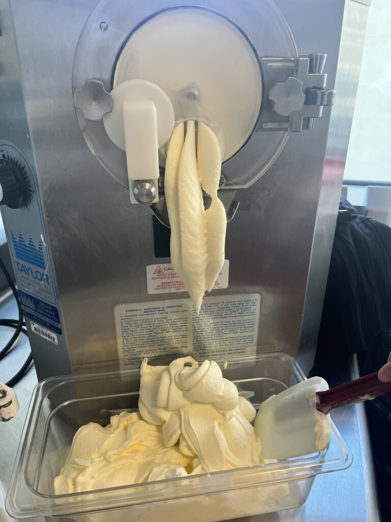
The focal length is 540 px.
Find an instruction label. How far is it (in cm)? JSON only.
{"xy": [187, 328], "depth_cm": 71.7}
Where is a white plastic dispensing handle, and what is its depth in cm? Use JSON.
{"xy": [139, 128], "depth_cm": 52.9}
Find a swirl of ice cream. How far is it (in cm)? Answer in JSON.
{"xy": [165, 432], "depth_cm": 68.5}
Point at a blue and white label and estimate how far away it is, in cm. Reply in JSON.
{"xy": [40, 312], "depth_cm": 69.3}
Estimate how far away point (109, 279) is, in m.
0.664
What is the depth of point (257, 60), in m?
0.559
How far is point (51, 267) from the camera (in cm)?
64.2
